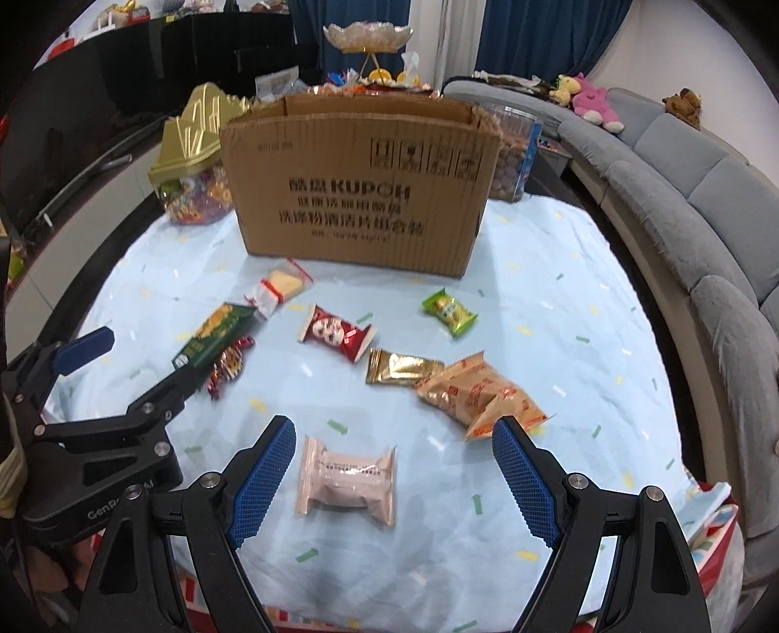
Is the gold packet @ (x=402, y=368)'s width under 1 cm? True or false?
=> False.
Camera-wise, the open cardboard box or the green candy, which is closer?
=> open cardboard box
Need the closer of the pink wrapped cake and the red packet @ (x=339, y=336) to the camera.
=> pink wrapped cake
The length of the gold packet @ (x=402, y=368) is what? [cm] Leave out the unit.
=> 4.9
